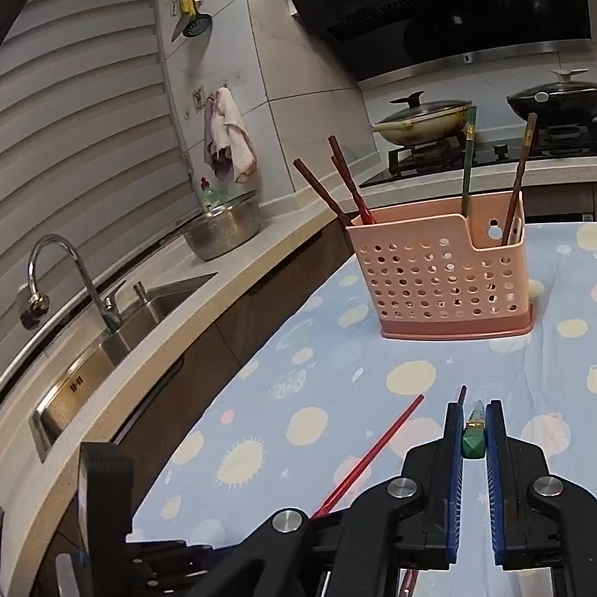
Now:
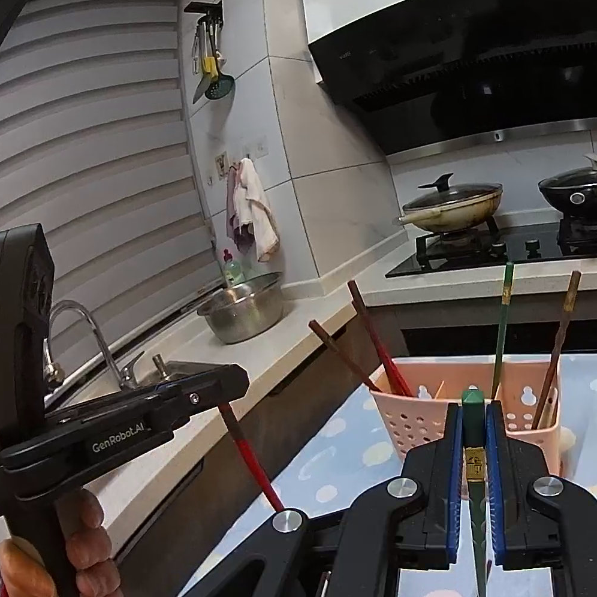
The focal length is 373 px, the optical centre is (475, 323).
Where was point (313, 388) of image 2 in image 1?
[291, 290]
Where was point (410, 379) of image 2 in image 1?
[384, 219]
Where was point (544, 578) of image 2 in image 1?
[520, 399]
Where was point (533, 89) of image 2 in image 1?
[501, 14]
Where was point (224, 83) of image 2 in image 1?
[201, 21]
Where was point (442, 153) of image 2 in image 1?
[412, 77]
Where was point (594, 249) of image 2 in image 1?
[561, 153]
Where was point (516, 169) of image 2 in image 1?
[486, 89]
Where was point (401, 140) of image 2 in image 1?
[373, 67]
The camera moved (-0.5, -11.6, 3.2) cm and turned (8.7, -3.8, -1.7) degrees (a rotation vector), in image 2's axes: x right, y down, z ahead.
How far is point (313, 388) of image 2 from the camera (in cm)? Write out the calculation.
Match in image 1: (291, 290)
Lens distortion: too large to triangulate
Depth by eye ≈ 79.0 cm
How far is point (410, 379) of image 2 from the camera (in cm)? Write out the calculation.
Match in image 1: (384, 219)
Lens distortion: small
Without the rotation = (384, 219) rotated by (-8.7, 3.8, 1.7) degrees = (414, 277)
Disparity in y = 277 - 379 = -102 px
Pixels from centre = 277 - 323 = -46 px
Depth = (focal length · move down - pixels from centre · move ahead) / disparity = (373 · (-11.6) - (-46) · 3.2) / (-102) = (-4326.8 - (-147.2)) / (-102) = -4179.6 / (-102) = 41.0 cm
